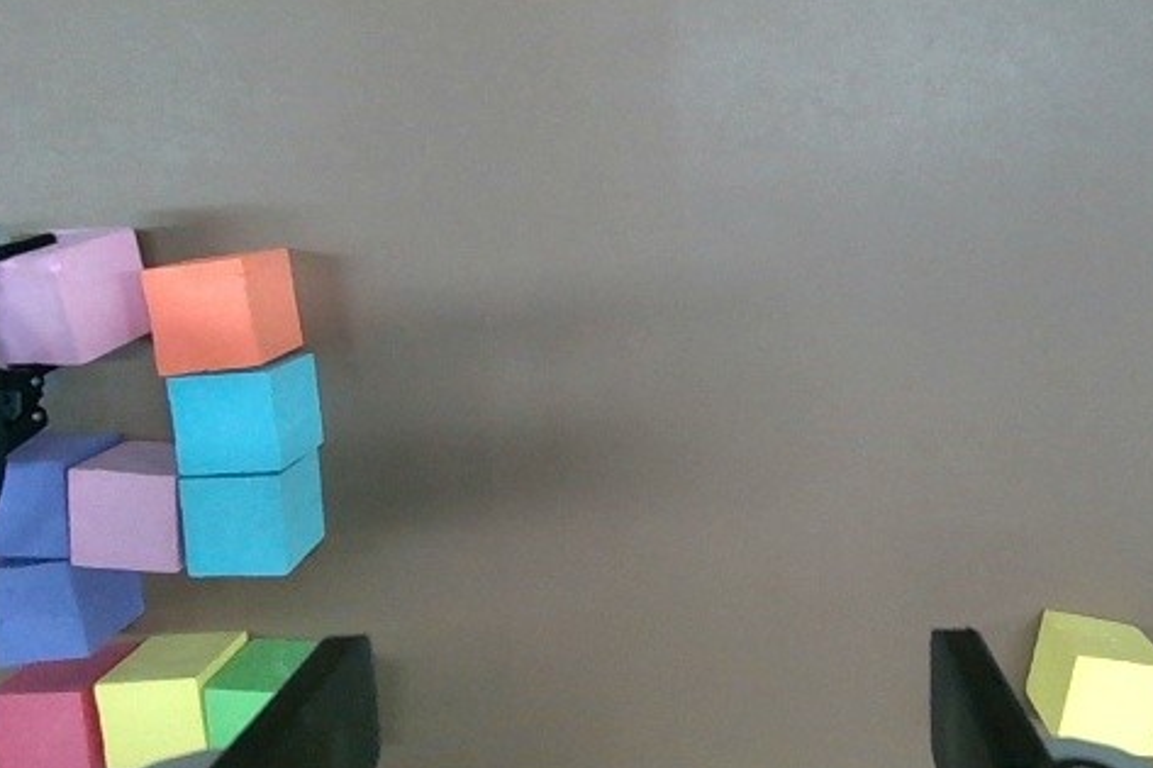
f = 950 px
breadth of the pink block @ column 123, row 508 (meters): 0.06
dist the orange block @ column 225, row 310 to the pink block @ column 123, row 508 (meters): 0.14
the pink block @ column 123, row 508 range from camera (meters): 0.55
